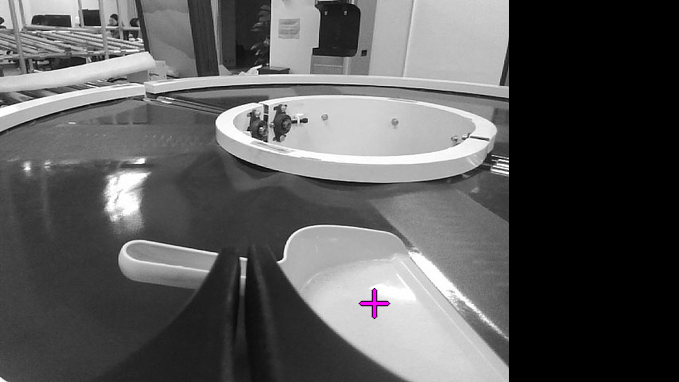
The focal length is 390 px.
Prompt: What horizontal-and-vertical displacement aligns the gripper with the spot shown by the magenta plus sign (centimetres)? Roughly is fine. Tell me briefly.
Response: The offset is 12 cm to the right and 17 cm down.

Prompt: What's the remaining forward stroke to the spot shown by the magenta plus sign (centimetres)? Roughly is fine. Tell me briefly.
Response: About 19 cm, forward only.

